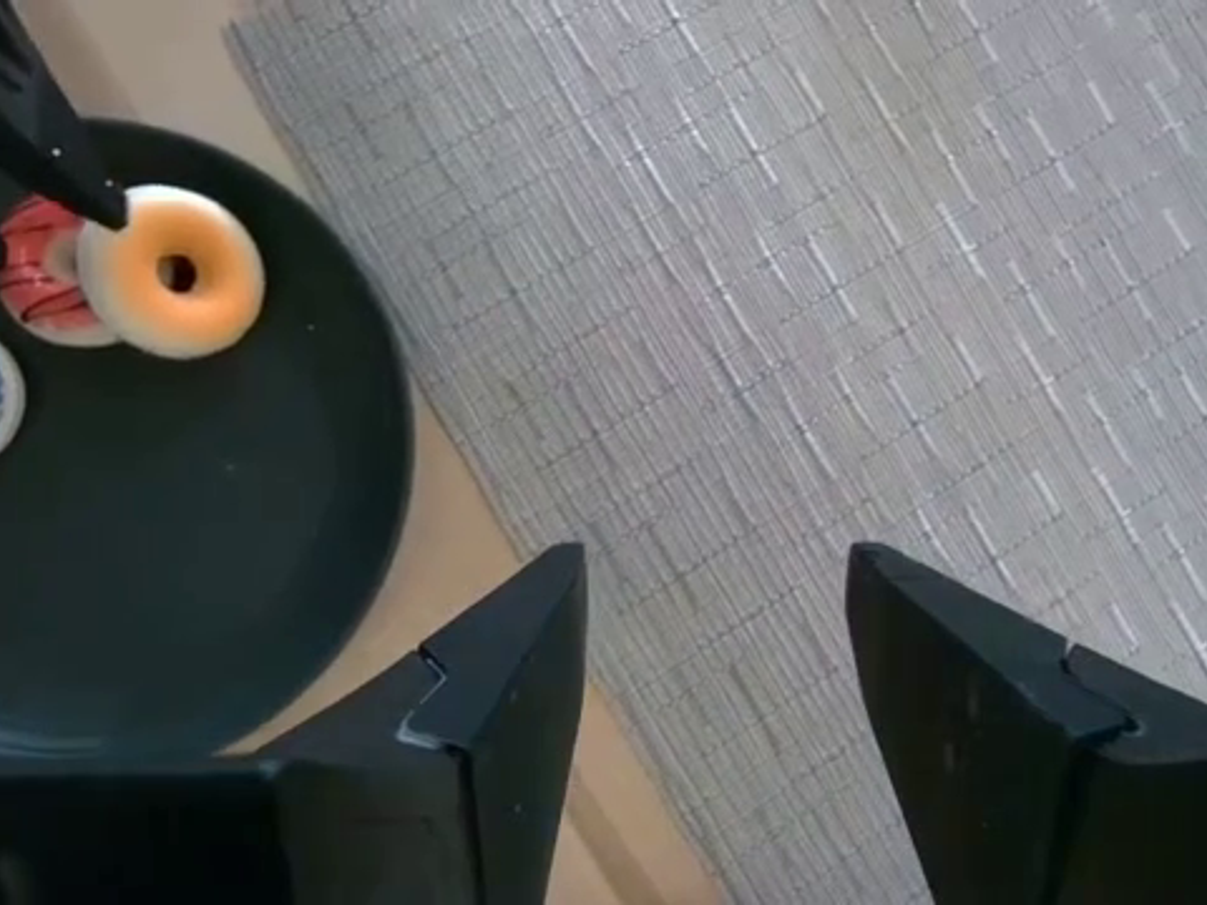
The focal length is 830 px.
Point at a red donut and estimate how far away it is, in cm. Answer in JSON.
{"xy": [38, 280], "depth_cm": 24.1}
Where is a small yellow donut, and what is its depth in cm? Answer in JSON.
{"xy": [172, 272], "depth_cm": 24.9}
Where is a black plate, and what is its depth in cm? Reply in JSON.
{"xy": [116, 589], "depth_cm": 25.1}
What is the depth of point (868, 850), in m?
0.278
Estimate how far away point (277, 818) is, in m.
0.033
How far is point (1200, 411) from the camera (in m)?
0.300
